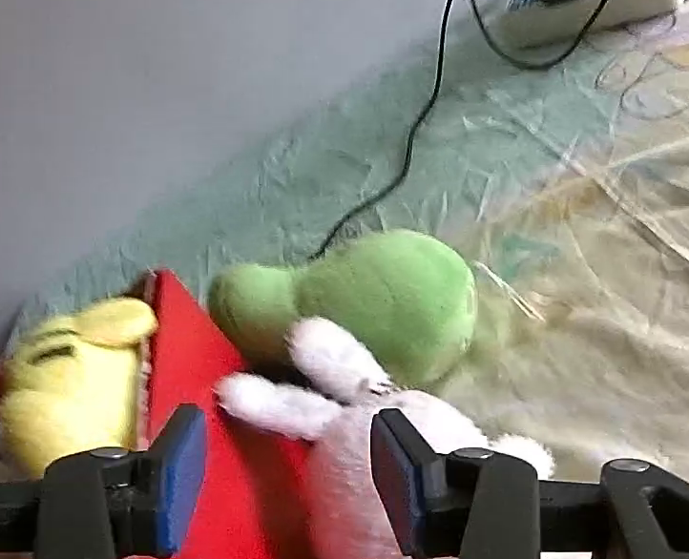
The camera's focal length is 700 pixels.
closer one? pixel x=457, y=241 / pixel x=291, y=68
A. pixel x=457, y=241
B. pixel x=291, y=68
Answer: A. pixel x=457, y=241
How far does the camera sit from pixel x=617, y=252?
A. 11.9 cm
B. 35.0 cm
C. 20.4 cm
D. 59.9 cm
Answer: B. 35.0 cm
I want to know how far pixel x=561, y=374 is from the camera.
A. 51.8 cm
B. 31.3 cm
Answer: B. 31.3 cm
